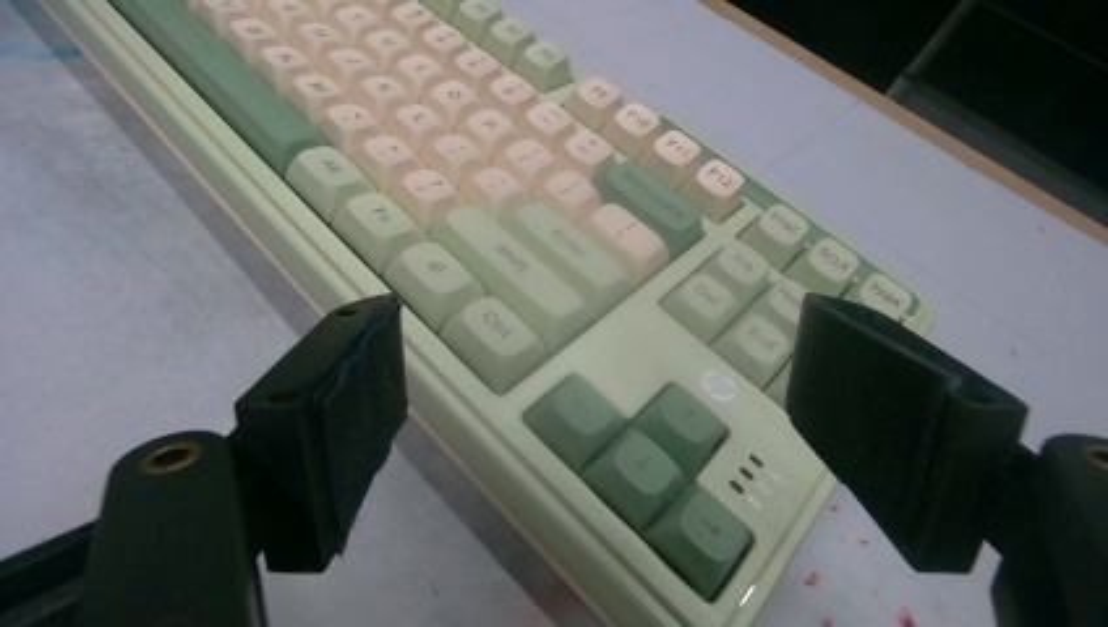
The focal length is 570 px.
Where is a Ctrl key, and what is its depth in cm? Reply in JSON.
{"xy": [489, 338], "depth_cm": 14.0}
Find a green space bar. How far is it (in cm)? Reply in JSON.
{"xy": [244, 97], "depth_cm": 17.3}
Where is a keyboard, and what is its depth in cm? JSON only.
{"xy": [445, 173], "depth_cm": 17.7}
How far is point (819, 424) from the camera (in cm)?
9.0
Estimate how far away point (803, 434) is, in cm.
9.3
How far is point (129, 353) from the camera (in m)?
0.143
